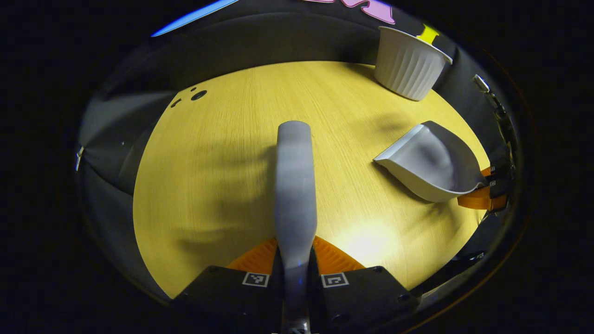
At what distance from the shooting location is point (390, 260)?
149 millimetres

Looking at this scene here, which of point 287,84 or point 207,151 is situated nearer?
point 207,151

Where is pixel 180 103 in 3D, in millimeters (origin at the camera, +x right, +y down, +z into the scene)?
(-368, -240, 318)

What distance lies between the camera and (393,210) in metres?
0.185

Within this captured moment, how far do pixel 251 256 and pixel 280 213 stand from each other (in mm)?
50

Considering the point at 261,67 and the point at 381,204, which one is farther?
the point at 261,67

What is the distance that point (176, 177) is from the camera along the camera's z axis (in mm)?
207

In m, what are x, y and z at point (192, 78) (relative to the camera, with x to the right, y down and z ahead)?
(-0.357, -0.358, 0.319)

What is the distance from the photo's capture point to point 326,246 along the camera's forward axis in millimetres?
118

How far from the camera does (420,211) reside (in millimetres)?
180

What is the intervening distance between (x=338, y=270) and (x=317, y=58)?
62.6 cm

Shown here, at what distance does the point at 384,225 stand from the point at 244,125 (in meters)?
0.307

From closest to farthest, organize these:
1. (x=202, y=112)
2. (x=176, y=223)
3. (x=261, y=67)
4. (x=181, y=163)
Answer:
(x=176, y=223)
(x=181, y=163)
(x=202, y=112)
(x=261, y=67)

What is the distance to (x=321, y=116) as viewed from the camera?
26.8cm

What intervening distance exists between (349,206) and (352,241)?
0.058m

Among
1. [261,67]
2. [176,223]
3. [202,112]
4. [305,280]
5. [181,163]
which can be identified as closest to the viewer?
[305,280]

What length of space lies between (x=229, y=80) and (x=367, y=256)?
589mm

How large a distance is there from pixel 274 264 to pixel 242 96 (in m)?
0.374

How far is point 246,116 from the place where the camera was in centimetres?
27.1

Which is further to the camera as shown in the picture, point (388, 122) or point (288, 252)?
point (388, 122)

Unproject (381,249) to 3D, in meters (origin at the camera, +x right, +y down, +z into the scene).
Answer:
(0.122, 0.131, 0.158)

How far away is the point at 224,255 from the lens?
153 millimetres

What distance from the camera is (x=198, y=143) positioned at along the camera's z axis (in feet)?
0.798
